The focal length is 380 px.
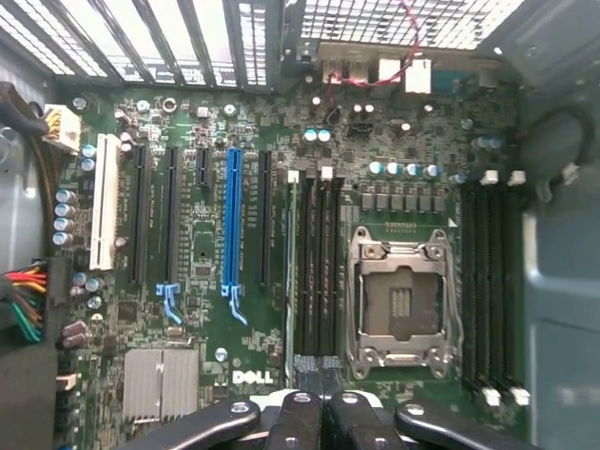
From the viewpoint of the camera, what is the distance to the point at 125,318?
241 mm

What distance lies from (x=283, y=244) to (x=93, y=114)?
0.155m

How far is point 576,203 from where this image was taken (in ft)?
0.745

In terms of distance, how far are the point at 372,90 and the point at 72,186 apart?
0.210 metres

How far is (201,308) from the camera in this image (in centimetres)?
24.5

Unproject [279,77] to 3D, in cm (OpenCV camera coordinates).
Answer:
(-1.3, -9.5, 24.1)

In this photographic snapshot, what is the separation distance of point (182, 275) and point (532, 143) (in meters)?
0.257

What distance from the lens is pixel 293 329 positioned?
9.63 inches

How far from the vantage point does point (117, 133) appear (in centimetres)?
24.9

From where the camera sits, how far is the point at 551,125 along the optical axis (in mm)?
242

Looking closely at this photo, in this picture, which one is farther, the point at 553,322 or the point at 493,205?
the point at 493,205

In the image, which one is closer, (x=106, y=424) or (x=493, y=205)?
(x=106, y=424)

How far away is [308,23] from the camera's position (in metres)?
0.214

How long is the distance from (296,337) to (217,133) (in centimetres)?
14.7

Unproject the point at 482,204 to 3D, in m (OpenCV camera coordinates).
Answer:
(0.129, -0.015, 0.264)

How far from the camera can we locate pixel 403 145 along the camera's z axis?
0.266 m

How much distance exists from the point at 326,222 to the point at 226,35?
12.7 centimetres

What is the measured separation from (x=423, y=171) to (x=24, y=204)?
257mm

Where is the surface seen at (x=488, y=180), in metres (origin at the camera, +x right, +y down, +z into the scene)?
(0.126, -0.030, 0.251)

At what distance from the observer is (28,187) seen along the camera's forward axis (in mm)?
226
